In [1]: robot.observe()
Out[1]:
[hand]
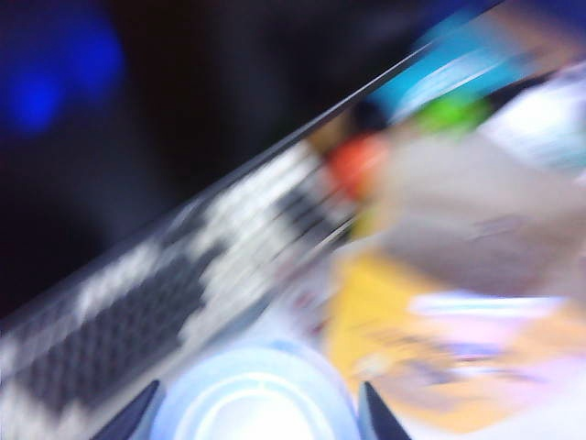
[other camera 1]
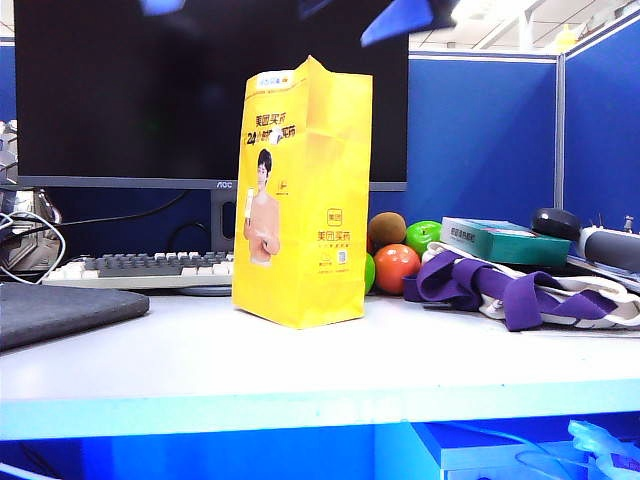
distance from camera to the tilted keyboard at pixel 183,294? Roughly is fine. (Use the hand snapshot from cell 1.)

approx. 470 millimetres

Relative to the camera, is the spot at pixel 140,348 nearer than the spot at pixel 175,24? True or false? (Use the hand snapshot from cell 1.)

false

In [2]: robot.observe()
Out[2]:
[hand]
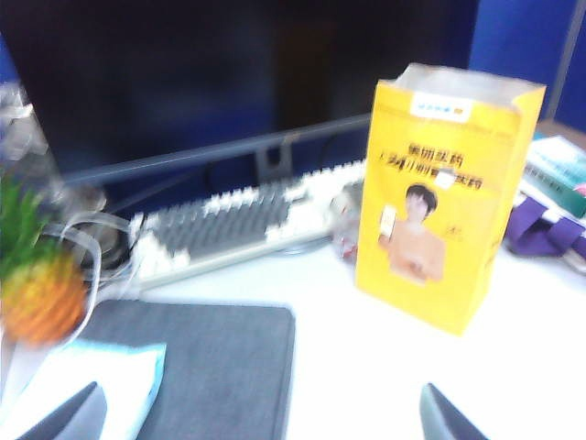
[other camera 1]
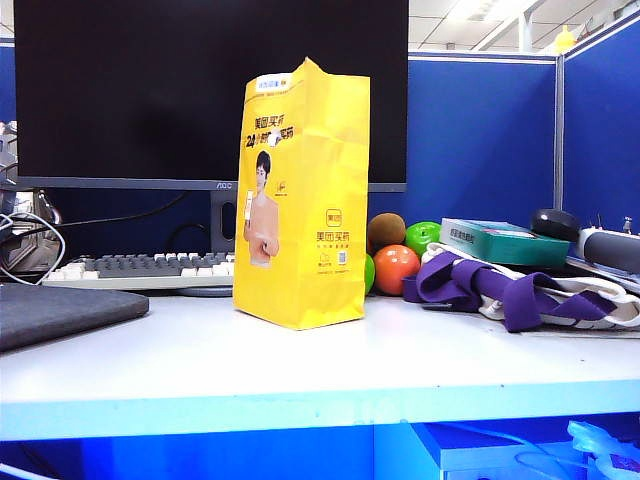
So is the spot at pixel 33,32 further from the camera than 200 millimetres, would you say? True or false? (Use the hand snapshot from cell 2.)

true

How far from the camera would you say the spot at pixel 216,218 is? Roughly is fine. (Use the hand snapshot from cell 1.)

approx. 509 millimetres

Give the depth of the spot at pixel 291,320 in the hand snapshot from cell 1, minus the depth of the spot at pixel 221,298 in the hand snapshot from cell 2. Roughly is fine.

-107 millimetres

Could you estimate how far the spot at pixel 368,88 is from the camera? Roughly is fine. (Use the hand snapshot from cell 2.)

approx. 618 millimetres

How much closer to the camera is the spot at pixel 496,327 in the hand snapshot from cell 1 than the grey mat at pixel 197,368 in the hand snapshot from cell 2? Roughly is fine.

250 millimetres

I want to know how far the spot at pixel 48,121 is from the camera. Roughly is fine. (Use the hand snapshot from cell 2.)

approx. 487 millimetres

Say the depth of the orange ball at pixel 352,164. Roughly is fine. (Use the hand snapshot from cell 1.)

approx. 481 millimetres

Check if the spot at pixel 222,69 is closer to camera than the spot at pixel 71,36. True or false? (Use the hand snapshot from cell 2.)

false

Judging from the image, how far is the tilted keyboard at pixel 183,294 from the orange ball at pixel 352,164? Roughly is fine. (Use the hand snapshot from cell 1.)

approx. 244 millimetres

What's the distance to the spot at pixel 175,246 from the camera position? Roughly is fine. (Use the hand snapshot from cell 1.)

approx. 494 millimetres

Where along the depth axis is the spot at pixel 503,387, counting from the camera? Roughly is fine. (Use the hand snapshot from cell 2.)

approx. 448 millimetres

